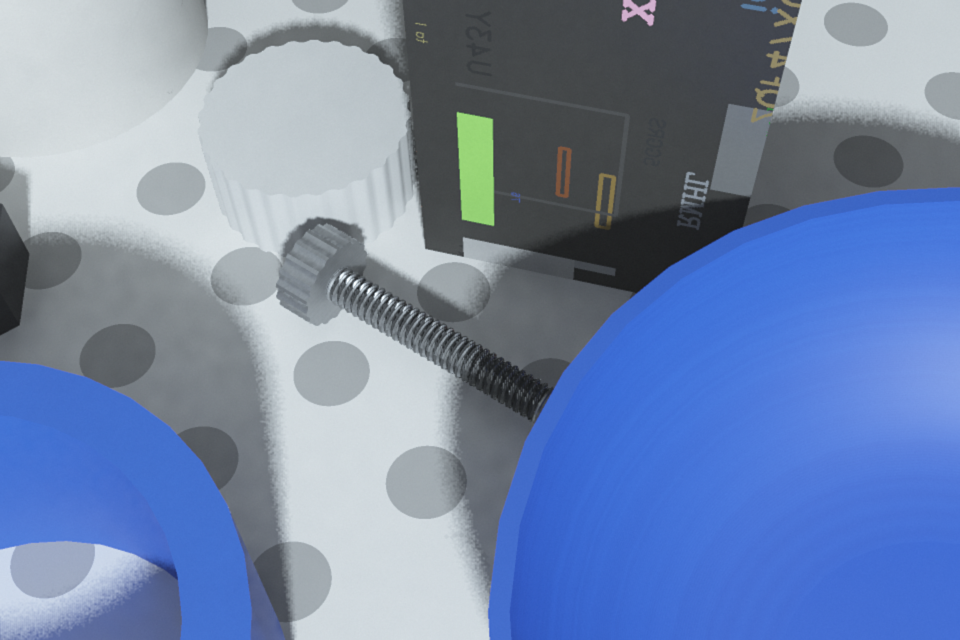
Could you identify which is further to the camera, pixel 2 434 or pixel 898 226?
pixel 898 226

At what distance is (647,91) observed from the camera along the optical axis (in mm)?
204

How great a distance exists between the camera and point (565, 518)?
0.631 ft

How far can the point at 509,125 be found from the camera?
0.220m

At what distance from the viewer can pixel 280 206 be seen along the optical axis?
245mm

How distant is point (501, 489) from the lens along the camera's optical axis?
228mm

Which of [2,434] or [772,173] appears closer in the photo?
[2,434]

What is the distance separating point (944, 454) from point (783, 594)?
41mm

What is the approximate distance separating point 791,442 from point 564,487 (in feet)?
0.170

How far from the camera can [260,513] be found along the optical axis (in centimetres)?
22.6

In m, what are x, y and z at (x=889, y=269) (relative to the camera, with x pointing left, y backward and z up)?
(-0.072, -0.215, 0.009)

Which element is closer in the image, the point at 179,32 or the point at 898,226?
the point at 898,226

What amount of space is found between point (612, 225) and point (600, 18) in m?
0.052

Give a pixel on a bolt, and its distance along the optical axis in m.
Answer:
[341, 285], 0.239 m

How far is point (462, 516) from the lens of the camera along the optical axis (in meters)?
0.225

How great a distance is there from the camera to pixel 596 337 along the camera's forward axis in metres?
0.192

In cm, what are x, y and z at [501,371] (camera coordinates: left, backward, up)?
(-0.4, -22.7, -1.0)

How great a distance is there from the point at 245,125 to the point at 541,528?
11.4 centimetres
